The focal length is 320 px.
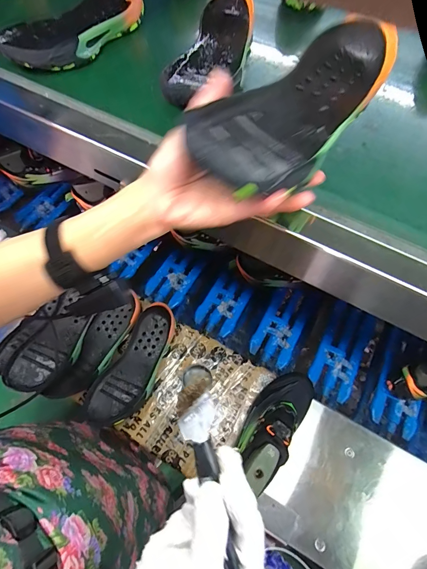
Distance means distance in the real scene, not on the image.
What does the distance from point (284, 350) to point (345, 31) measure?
0.554 m

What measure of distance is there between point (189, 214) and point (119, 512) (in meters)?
0.433

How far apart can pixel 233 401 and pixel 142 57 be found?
2.126 ft

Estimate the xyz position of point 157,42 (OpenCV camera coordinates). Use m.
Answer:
(-0.100, -0.430, 0.559)

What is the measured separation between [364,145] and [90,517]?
1.855 ft

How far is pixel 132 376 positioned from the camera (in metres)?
0.616

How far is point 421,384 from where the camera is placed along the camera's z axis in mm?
608

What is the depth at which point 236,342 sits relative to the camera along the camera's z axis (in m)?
0.907

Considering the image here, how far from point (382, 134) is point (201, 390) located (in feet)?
1.322

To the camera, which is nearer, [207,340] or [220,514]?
[220,514]

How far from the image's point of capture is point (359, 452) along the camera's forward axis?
591mm

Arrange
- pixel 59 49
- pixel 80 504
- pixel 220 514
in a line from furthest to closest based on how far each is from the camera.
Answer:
pixel 59 49, pixel 80 504, pixel 220 514

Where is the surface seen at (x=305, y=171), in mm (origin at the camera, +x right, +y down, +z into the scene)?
(74, -91, 254)

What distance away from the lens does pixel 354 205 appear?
37.2 centimetres

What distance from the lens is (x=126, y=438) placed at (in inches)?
31.57

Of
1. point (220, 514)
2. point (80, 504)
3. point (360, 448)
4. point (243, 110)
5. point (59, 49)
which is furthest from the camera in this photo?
point (360, 448)

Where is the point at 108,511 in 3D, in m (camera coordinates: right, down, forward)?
(-0.138, 0.298, 0.413)

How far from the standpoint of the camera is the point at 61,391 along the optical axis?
1.896ft

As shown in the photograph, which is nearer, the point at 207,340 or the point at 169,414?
the point at 169,414

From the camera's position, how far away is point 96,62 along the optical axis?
1.551 ft

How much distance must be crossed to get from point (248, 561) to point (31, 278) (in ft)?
1.011

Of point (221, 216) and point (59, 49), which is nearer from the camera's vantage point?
point (221, 216)

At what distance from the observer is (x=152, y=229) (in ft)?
0.989
